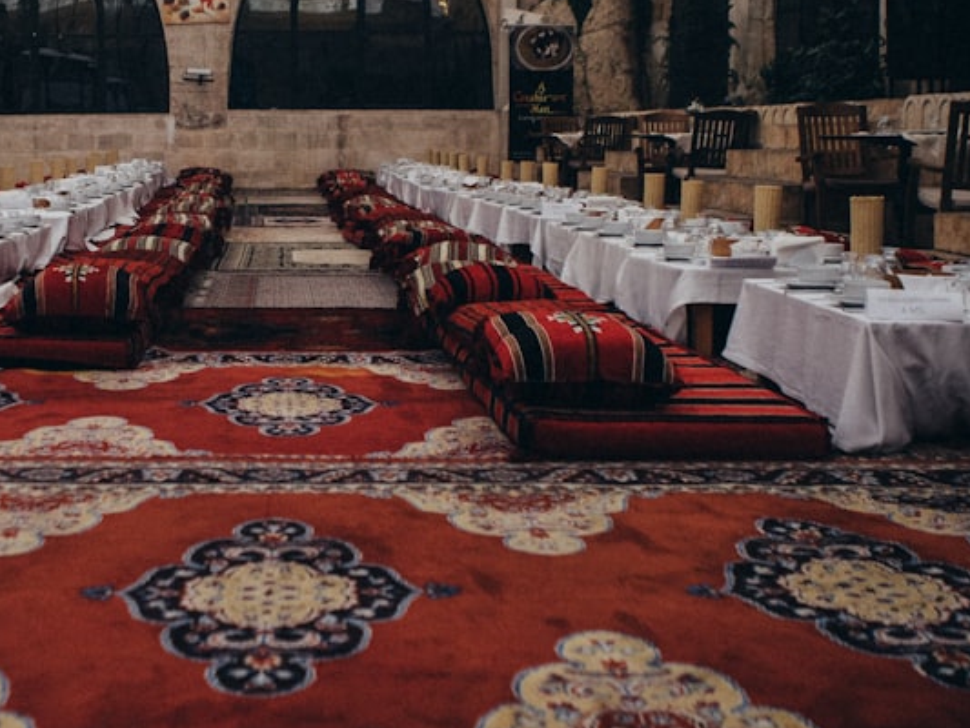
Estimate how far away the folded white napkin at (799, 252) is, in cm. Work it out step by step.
Opposite edges: (771, 248), (826, 248)
Real span ≈ 18.2 cm
Span in pixels = 826 - 771 = 55 px
Focal length ≈ 1110 px
Depth = focal length × real span / span in pixels = 1110 × 18.2 / 55 = 367.3 cm
